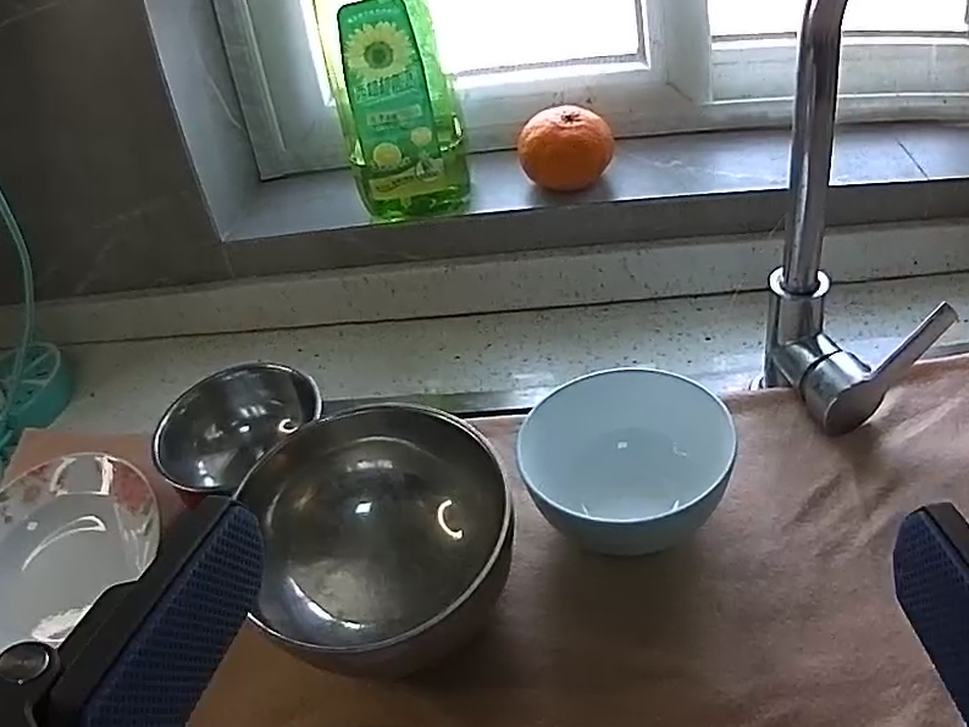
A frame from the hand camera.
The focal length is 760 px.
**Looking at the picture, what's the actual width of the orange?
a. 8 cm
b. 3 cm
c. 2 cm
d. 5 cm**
a.

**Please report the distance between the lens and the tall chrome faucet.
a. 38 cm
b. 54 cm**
a.

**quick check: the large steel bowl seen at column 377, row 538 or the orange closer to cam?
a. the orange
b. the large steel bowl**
b.

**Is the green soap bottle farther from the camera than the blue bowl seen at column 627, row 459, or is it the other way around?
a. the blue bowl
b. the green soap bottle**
b.

